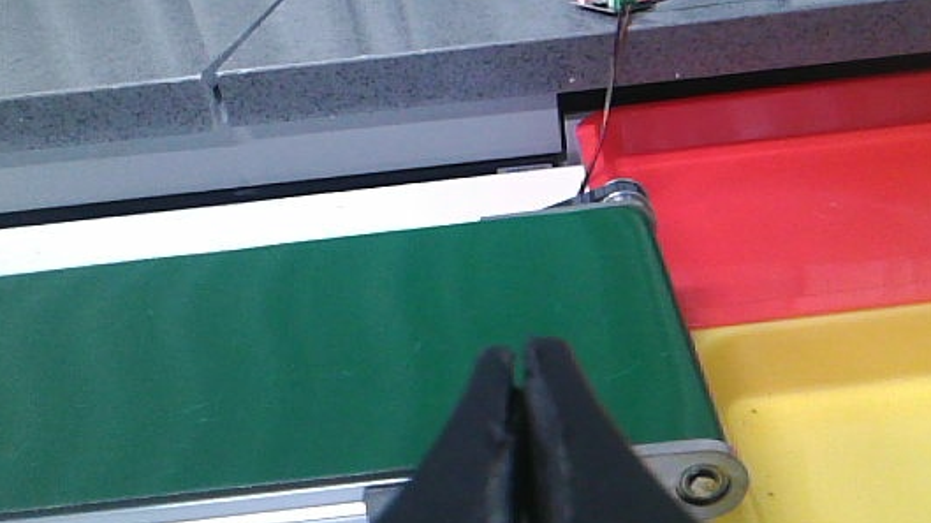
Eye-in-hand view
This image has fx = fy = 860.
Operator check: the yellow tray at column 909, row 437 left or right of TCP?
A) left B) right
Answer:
B)
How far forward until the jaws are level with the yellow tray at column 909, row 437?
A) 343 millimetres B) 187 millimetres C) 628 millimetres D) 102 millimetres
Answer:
B)
